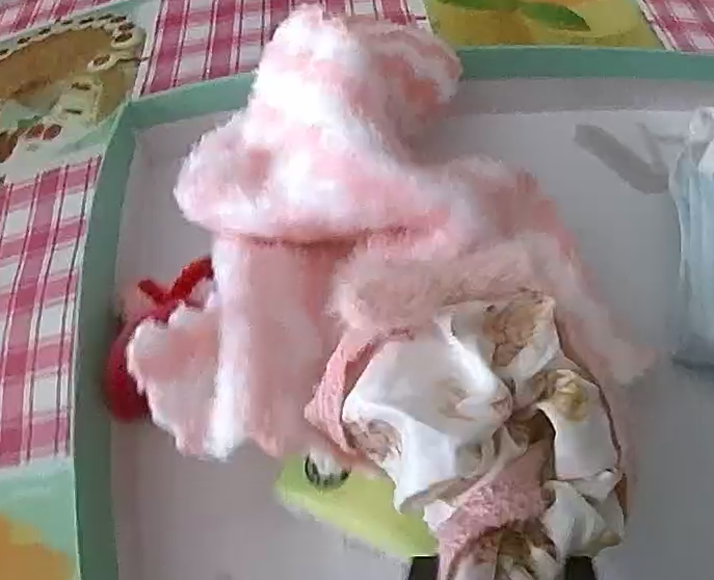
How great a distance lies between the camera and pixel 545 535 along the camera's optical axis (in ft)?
0.34

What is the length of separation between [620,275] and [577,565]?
0.12 m

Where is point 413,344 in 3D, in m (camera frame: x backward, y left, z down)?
(-0.118, -0.010, 0.010)

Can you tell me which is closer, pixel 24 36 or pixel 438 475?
pixel 438 475

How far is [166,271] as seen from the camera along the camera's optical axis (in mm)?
201

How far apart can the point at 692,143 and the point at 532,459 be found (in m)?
0.16

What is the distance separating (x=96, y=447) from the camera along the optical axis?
150mm

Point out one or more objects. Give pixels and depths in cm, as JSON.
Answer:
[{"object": "fluffy pink-and-white cloth", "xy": [333, 179], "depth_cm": 15.4}, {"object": "floral pink scrunchie", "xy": [488, 428], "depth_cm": 11.0}]

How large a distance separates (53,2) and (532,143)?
0.28m

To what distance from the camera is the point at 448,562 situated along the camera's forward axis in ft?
0.33

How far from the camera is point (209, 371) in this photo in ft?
0.43

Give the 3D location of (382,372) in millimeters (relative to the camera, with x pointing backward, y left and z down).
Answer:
(-115, -5, 15)

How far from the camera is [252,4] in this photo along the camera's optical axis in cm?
29.1

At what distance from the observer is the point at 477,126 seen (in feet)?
0.76

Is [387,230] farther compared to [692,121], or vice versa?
[692,121]

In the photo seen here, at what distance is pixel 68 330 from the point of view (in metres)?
0.20

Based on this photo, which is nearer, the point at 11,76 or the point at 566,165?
the point at 566,165

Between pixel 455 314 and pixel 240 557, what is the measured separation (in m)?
0.09
